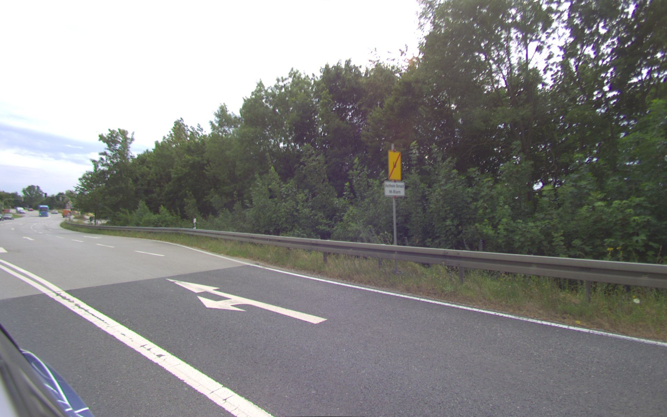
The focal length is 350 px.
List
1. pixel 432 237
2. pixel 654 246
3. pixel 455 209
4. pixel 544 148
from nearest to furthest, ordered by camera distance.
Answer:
1. pixel 654 246
2. pixel 455 209
3. pixel 432 237
4. pixel 544 148

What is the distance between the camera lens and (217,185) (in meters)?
35.8

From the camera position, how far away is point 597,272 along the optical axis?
4926 millimetres

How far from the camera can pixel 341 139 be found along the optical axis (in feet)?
66.2

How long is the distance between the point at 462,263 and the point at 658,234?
3.57 metres

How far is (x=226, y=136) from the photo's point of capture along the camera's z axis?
30.0 m

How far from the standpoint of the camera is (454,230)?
346 inches

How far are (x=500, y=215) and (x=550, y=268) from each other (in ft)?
11.0

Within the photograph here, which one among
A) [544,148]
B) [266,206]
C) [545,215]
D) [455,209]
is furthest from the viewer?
[544,148]

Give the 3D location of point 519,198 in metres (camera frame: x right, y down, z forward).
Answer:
(4.59, -0.20, 8.30)

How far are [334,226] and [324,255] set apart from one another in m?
3.50

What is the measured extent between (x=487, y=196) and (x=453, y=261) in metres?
3.11

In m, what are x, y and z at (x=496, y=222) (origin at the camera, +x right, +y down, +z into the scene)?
(4.05, 0.36, 8.34)

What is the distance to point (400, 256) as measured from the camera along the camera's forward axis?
723 cm

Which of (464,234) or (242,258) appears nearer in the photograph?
(464,234)

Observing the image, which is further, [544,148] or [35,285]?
[544,148]

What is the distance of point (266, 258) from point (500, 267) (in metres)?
6.90

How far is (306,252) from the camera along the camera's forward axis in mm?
11060

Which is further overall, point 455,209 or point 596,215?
point 455,209

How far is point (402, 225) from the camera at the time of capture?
10.4 m

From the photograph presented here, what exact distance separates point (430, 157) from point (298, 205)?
6118 millimetres

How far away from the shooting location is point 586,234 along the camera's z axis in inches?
291

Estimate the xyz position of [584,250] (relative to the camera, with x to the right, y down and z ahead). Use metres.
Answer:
(5.05, 0.81, 6.83)
